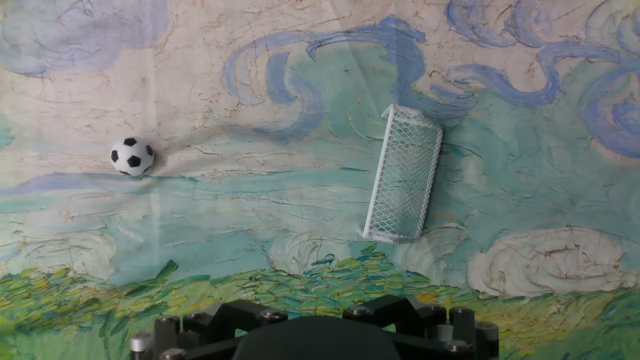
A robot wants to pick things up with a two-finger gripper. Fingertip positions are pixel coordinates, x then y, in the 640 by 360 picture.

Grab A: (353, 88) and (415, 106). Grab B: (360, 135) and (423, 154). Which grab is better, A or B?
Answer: B

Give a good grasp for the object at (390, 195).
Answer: [[358, 156], [454, 197]]

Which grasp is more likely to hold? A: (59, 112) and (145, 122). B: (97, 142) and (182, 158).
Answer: B

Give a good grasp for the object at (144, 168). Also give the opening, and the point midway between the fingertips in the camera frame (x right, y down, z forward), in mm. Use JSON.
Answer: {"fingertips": [[136, 187], [142, 128]], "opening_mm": 53, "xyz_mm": [-164, -16, 405]}

